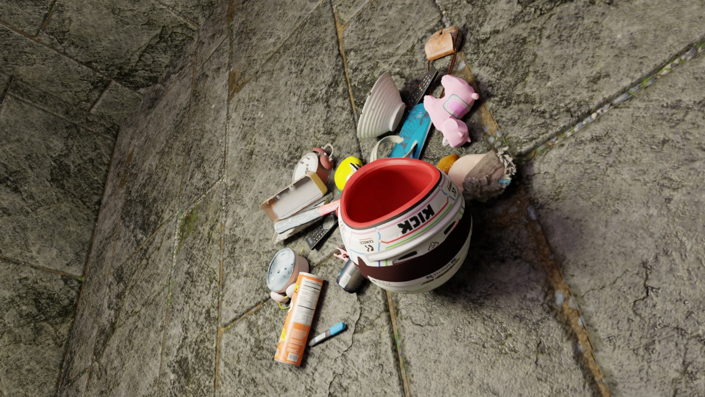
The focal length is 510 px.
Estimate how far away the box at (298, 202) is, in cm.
137.2
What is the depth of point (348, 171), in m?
1.284
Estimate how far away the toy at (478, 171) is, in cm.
97.7
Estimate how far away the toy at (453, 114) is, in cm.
108.8
